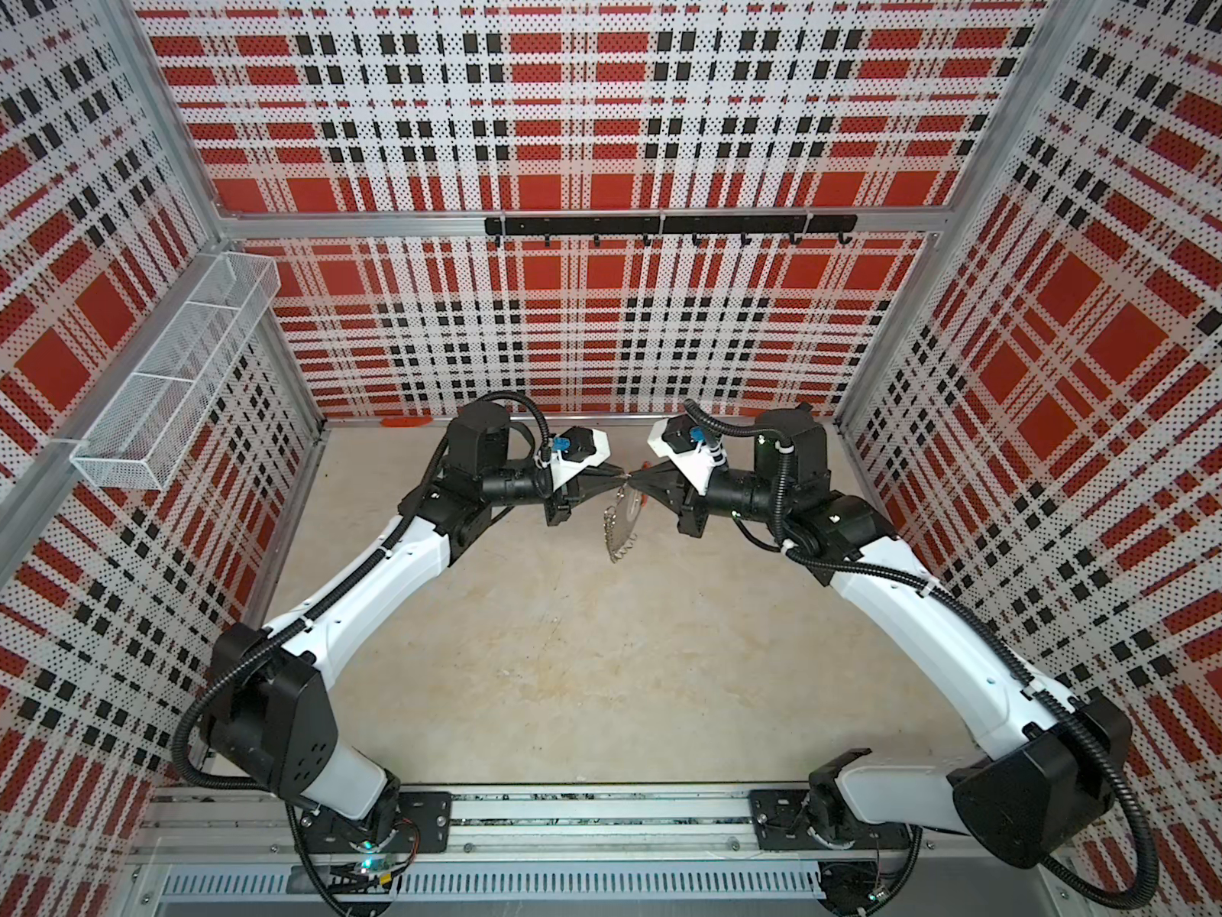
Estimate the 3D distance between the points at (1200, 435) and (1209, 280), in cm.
15.9
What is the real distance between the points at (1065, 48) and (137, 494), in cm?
136.9
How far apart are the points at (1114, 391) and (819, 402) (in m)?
0.587
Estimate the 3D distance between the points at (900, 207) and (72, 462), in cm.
121.3
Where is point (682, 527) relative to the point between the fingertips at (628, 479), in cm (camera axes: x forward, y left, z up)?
-5.1, -5.6, -5.6
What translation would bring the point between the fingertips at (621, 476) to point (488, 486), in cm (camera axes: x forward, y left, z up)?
-6.8, 16.1, -1.1
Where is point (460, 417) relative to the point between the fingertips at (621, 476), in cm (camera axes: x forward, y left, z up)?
-11.3, 18.5, 6.4
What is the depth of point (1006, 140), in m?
0.813
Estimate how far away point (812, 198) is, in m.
0.909
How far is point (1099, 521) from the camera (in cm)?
69.0
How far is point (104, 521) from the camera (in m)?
0.703
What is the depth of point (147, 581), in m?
0.776
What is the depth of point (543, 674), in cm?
88.4
